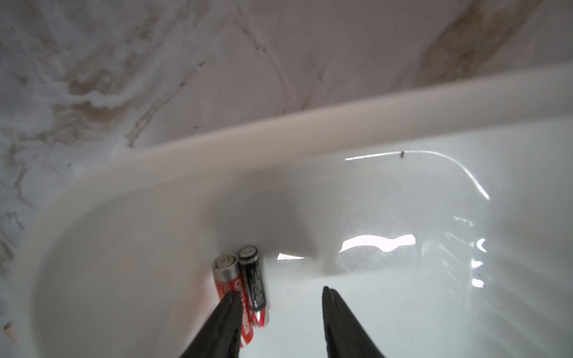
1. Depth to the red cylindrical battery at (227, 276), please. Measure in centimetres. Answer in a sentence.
The red cylindrical battery at (227, 276) sits 10.2 centimetres from the camera.
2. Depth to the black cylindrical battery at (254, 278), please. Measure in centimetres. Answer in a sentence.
The black cylindrical battery at (254, 278) sits 10.4 centimetres from the camera.
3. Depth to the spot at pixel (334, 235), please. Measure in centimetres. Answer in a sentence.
The spot at pixel (334, 235) sits 10.2 centimetres from the camera.
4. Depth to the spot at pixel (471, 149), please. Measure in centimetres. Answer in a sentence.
The spot at pixel (471, 149) sits 8.5 centimetres from the camera.
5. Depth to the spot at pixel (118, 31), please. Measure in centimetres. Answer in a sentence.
The spot at pixel (118, 31) sits 8.8 centimetres from the camera.
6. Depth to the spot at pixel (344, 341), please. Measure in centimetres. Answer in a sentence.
The spot at pixel (344, 341) sits 6.4 centimetres from the camera.
